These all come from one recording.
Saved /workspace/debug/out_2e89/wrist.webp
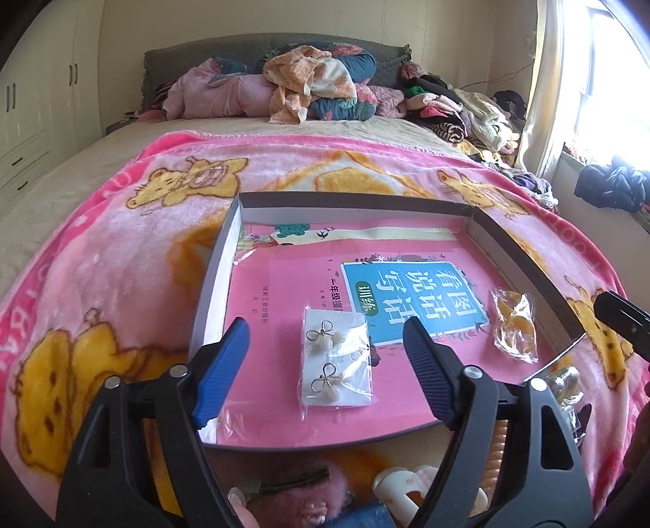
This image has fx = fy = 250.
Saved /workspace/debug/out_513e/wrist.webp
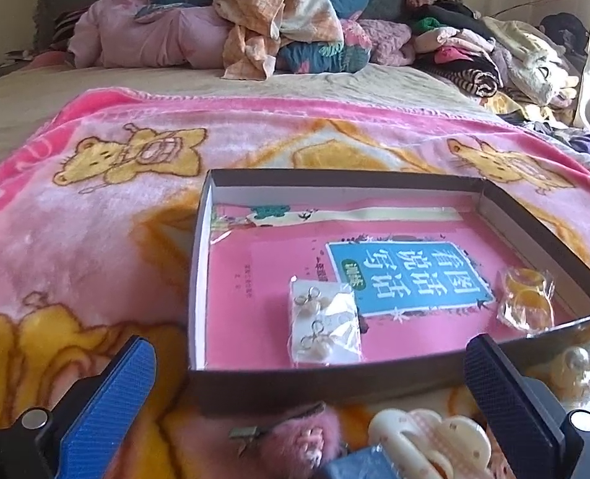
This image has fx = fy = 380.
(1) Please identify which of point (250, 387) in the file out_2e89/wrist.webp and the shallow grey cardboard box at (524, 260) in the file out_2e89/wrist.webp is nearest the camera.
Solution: point (250, 387) in the file out_2e89/wrist.webp
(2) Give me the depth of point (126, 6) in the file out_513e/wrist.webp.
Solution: 134.8 cm
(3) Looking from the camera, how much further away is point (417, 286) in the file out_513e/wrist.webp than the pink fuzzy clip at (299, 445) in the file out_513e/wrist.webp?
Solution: 13.0 cm
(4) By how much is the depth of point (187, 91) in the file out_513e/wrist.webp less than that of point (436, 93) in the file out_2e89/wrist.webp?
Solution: 42.1 cm
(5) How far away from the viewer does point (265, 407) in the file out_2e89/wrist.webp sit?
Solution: 12.1 cm
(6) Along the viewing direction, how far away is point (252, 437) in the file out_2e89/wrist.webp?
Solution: 10.5 cm
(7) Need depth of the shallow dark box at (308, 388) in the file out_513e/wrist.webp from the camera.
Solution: 17.1 cm
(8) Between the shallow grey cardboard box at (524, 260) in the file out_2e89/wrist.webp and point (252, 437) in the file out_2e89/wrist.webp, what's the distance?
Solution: 29.8 cm
